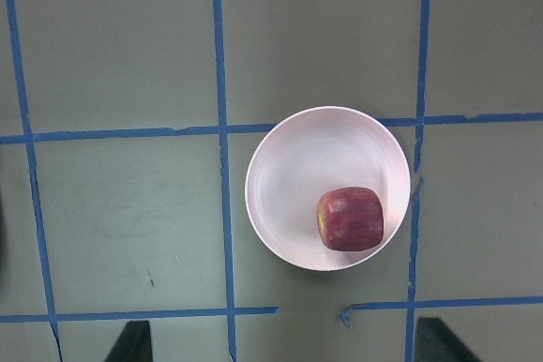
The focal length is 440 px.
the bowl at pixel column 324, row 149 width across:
195mm
